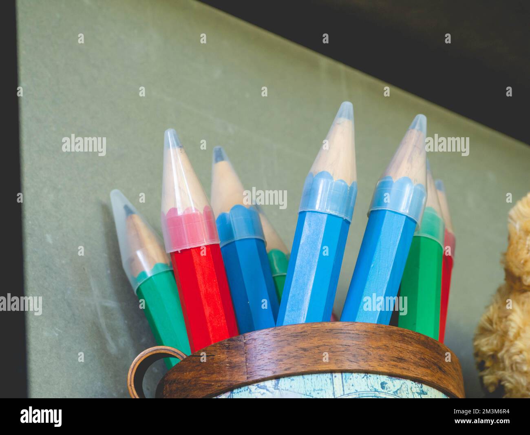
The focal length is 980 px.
- the light blue pencil at (x=322, y=227)_width (centimeters): 1.8
- camera range to the green pencil at (x=150, y=277) (centimeters): 38.1
- distance from camera to the wooden pencil holder (centimeters): 32.5
- the green pencil at (x=150, y=277) est. width (centimeters): 1.7
- required jaw opening for the colored pencil at (x=195, y=250) (centimeters): 1.8
